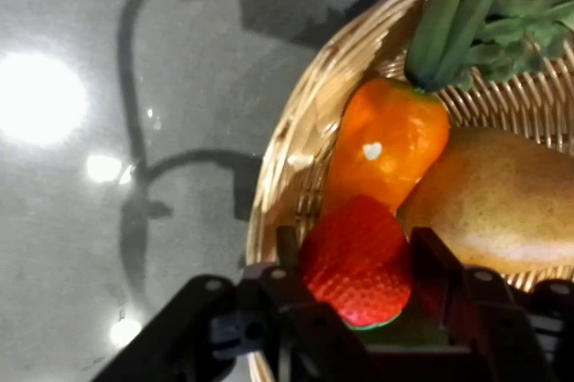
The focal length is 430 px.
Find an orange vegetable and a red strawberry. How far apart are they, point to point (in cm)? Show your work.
Orange vegetable: at (390, 140), depth ≈ 16.3 cm
Red strawberry: at (358, 259), depth ≈ 14.5 cm
Gap across the image ≈ 4.6 cm
Depth gap = 16.3 − 14.5 = 1.8 cm
Straight-line distance = √(gap across the image² + depth gap²) = √(4.6² + 1.8²) = 4.9 cm
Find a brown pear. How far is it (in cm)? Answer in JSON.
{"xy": [536, 199], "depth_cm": 15.5}
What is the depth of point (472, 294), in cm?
11.8
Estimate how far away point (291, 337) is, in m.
0.10
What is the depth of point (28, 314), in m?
0.21
